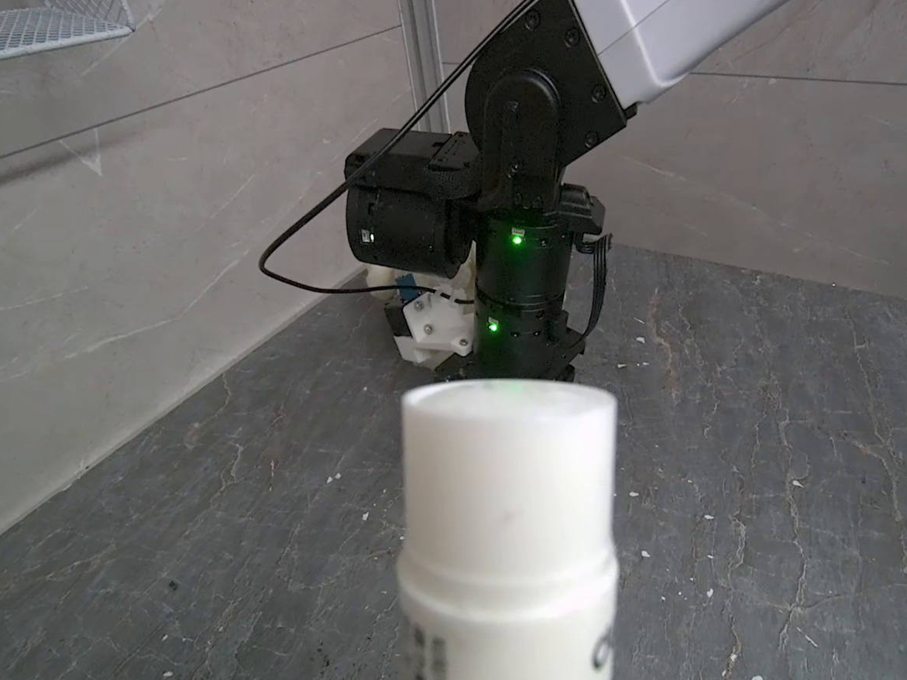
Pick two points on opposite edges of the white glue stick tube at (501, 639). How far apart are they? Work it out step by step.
True span ≈ 2.2 cm
Edges: (402, 639), (611, 639)
Apparent span = 611 − 402 = 209 px
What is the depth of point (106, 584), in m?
0.384
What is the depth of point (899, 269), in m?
0.607
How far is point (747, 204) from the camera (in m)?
0.650
